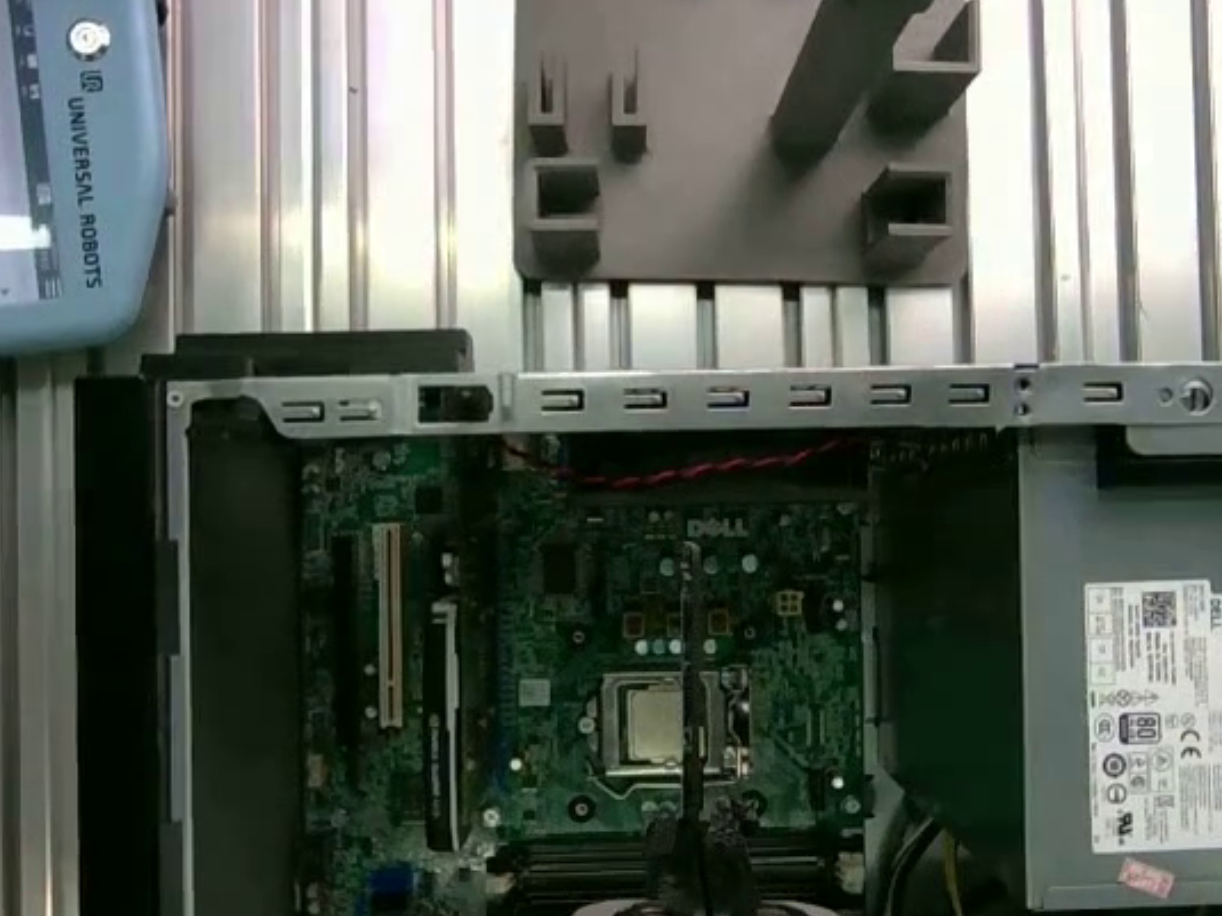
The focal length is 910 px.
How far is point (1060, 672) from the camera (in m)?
0.259
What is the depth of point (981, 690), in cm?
29.0
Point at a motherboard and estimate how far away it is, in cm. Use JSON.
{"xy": [492, 649], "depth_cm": 37.3}
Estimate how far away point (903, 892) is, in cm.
39.4
